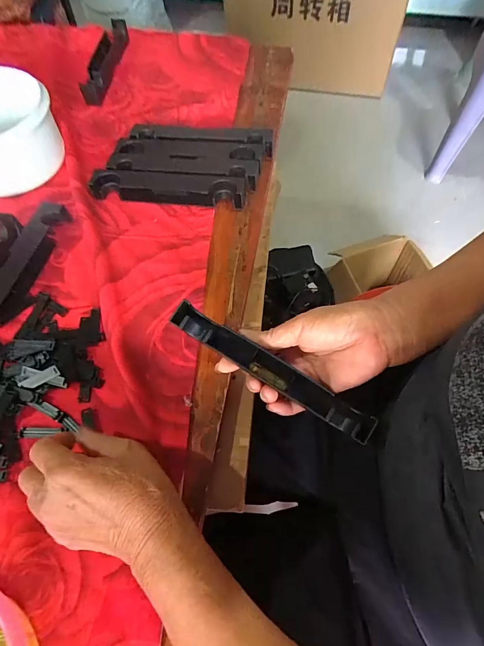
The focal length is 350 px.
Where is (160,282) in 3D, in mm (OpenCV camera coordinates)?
(-92, -42, 413)

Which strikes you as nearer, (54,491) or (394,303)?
(54,491)

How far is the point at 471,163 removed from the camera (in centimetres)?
119.1

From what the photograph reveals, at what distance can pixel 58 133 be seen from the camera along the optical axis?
509 mm

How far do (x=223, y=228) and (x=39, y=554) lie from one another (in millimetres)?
386

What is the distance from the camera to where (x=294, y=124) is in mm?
1242

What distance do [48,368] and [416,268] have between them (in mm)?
788

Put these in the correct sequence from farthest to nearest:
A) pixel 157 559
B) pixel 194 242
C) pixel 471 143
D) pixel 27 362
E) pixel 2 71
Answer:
pixel 471 143
pixel 2 71
pixel 194 242
pixel 27 362
pixel 157 559

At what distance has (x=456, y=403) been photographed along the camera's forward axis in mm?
213

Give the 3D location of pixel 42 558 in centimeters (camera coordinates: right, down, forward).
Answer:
(-16.5, 19.7, 27.4)

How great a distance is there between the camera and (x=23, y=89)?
49.8cm

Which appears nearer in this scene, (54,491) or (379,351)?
(54,491)

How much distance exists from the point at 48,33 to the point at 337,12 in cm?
100.7

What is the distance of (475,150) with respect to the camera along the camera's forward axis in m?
1.160

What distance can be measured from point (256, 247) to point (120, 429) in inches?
10.43

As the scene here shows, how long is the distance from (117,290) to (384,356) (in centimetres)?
29.5

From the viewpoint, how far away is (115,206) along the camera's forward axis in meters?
0.479

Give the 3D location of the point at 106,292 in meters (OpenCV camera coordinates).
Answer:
(-0.148, -0.029, 0.399)

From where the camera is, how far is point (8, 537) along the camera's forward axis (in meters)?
0.285

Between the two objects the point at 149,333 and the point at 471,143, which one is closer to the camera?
the point at 149,333

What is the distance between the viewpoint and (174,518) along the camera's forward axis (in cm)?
22.8

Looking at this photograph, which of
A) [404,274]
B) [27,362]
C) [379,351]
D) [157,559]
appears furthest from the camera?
[404,274]

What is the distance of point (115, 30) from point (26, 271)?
491 millimetres
